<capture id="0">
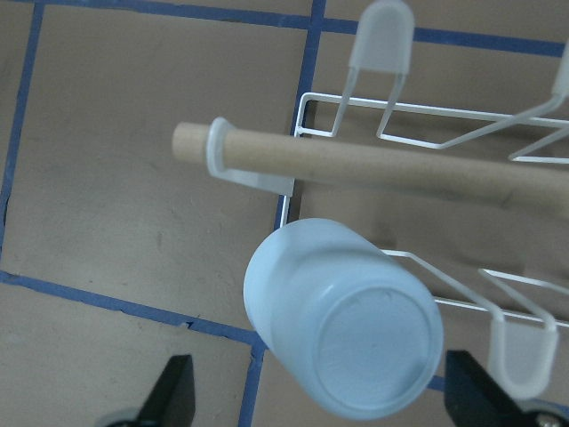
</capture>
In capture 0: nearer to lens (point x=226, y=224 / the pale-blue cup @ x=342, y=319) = The pale-blue cup @ x=342, y=319.
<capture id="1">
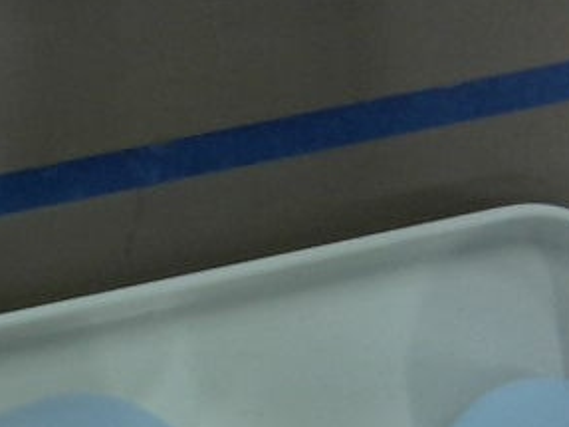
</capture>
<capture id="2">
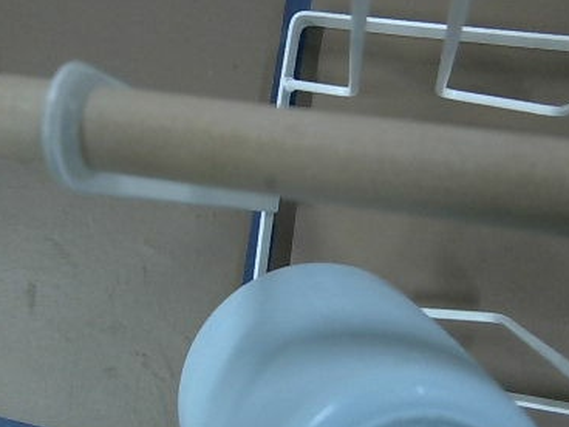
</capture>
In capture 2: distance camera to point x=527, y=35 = 10.4 inches.
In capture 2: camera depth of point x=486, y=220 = 3.9 inches.
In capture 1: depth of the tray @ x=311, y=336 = 9.2 inches.
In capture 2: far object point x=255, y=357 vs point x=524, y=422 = Point x=255, y=357.
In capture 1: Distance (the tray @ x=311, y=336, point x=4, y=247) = 3.1 inches.
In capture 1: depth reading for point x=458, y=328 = 9.5 inches.
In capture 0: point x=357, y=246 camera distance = 6.6 inches.
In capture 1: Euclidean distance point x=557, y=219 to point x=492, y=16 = 2.1 inches.
